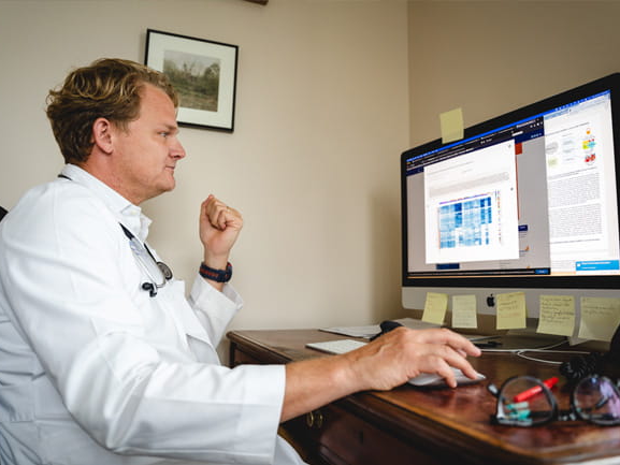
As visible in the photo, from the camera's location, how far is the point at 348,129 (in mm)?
1733

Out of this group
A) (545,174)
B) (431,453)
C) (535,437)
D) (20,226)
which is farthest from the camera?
(545,174)

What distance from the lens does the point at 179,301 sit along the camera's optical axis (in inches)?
40.1

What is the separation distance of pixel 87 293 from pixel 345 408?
413mm

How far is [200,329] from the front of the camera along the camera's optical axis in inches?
39.4

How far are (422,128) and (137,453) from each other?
1.53 m

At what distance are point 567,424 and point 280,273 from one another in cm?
115

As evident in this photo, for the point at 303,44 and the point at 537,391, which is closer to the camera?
the point at 537,391

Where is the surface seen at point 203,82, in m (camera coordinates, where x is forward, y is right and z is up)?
(1.52, -0.37, 0.52)

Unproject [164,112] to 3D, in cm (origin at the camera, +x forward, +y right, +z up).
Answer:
(103, -34, 28)

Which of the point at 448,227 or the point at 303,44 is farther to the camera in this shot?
the point at 303,44

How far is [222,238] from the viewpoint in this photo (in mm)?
1324

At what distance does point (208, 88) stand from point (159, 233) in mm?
528

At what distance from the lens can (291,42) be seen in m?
1.68

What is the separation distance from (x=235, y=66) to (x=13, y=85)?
2.27ft

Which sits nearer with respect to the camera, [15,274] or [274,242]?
[15,274]

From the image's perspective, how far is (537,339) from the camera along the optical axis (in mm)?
1140

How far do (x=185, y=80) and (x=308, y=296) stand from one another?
0.87 meters

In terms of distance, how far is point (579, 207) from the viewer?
905 millimetres

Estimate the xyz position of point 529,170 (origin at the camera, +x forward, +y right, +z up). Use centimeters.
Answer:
(101, 49, 14)

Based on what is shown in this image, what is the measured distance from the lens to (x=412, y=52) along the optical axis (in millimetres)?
1858

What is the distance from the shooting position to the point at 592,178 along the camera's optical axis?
0.88 meters

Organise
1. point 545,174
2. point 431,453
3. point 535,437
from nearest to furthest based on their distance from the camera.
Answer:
point 535,437 < point 431,453 < point 545,174
